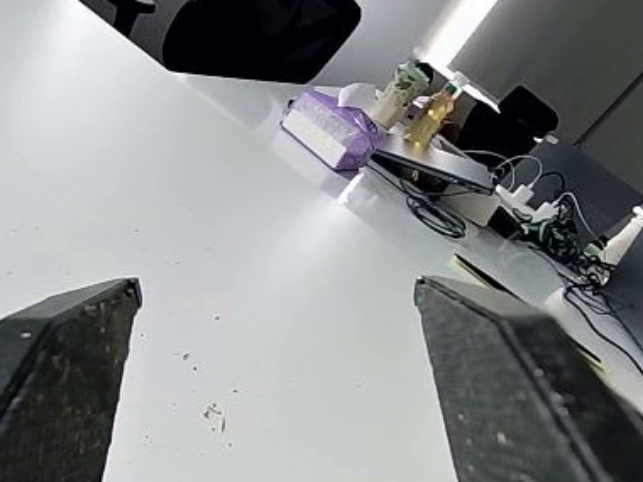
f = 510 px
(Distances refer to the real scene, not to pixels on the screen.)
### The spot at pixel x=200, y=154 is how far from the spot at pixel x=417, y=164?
about 48.5 cm

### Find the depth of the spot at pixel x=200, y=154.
about 41.8 cm

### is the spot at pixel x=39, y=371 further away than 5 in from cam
no

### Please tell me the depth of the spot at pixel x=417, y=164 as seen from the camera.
about 83.2 cm

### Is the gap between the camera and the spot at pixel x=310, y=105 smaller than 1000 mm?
yes

